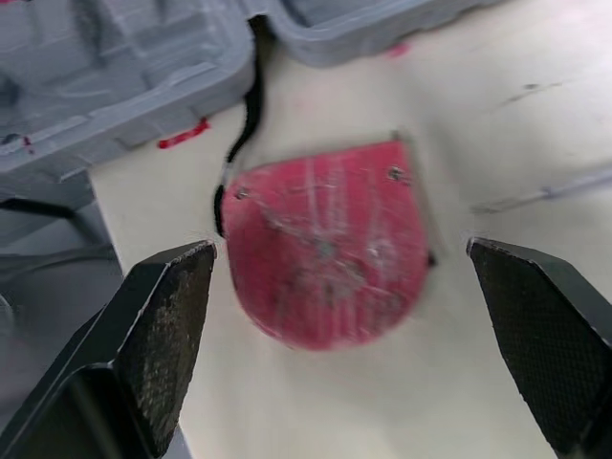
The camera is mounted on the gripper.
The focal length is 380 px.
Comparing how far point <576, 341> and point <314, 294> are from the camera, the nearer is point <576, 341>.
As far as I can tell, point <232, 295> is 113 mm from the camera.
As far as I can tell, the tape measure located at <325, 249> is 107 mm from the camera.
Point <278, 273> appears at a camera distance of 106 mm.
Point <475, 206> lies at roughly 119 mm from the camera.
Point <242, 54> lies at roughly 115 mm from the camera.
The real-world distance between point <475, 206> and the tape measure located at <325, 249> is approximately 52 mm.
A string stretched from point <242, 54> to point <314, 294> would measure 77 mm.
